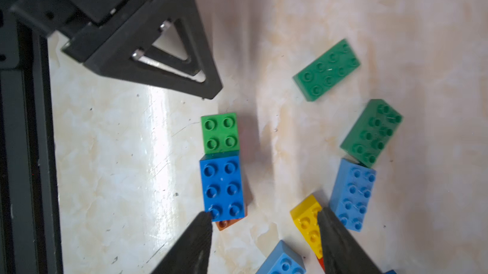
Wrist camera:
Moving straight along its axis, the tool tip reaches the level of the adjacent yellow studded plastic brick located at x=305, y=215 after 3 in.
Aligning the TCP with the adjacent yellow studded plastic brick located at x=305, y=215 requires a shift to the right.
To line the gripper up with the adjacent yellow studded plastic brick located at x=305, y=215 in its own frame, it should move 2 in to the right and 4 in down.
